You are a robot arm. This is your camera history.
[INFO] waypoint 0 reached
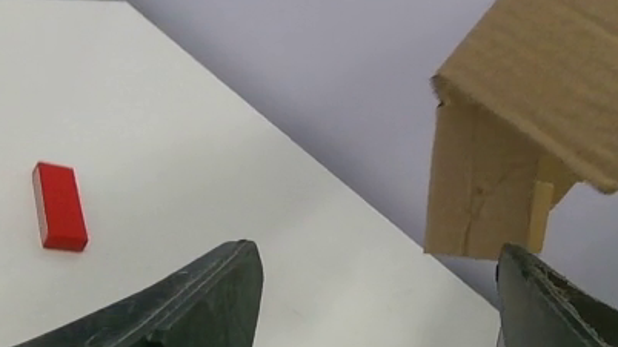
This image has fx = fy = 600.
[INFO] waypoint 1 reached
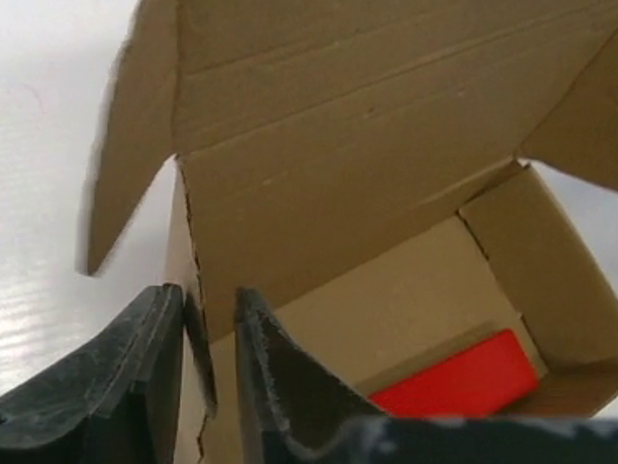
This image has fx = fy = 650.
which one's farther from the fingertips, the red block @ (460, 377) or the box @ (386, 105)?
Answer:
the red block
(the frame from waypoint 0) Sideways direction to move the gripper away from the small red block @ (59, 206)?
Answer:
right
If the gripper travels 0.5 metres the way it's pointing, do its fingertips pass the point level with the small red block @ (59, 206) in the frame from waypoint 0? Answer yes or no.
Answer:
yes
